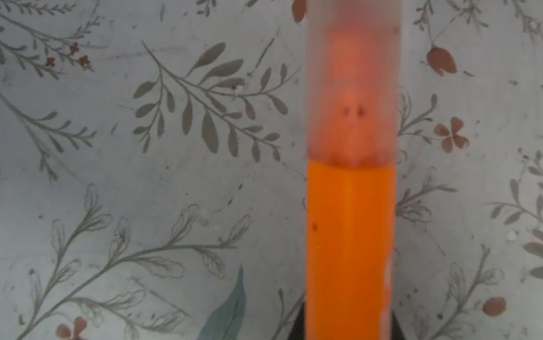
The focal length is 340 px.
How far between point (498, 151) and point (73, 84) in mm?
162

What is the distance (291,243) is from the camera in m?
0.13

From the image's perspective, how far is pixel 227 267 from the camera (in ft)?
0.43

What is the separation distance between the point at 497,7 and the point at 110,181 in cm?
15.7

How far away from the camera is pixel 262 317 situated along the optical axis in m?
0.13

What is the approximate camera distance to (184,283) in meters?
0.13

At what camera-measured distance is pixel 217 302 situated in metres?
0.13

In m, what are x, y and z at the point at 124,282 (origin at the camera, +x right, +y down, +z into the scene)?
(-0.049, 0.035, 0.139)

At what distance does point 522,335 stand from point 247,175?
10.7 cm

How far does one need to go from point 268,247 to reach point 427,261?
5.6cm

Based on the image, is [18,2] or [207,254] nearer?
[207,254]

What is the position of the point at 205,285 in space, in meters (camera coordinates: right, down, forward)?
(-0.021, 0.036, 0.133)

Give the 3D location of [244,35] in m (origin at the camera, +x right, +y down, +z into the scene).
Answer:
(-0.009, -0.049, 0.133)

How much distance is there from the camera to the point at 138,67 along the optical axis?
0.466ft

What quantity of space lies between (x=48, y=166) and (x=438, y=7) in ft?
0.52

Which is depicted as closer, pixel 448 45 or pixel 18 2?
pixel 448 45

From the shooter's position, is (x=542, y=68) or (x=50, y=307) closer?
(x=542, y=68)

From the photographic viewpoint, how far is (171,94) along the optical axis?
0.454 feet

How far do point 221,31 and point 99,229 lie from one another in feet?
0.27

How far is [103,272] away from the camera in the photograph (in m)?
0.14

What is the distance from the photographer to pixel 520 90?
0.352 feet
